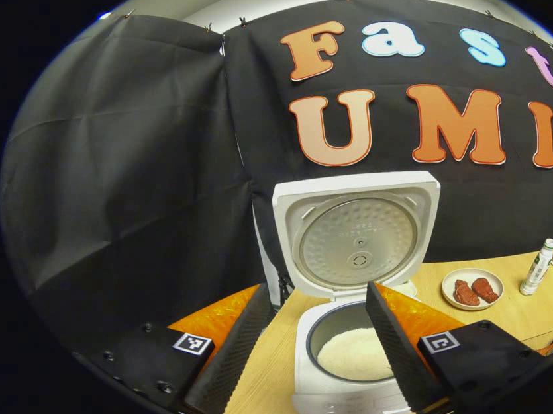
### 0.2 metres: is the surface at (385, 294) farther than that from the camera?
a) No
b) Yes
a

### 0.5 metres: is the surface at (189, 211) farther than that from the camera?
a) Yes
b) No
a

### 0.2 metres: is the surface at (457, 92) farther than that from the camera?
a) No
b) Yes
b

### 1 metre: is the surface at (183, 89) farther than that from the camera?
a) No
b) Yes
a

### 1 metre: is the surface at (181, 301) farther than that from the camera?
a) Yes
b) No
b

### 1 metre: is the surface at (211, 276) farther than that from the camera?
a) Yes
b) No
b

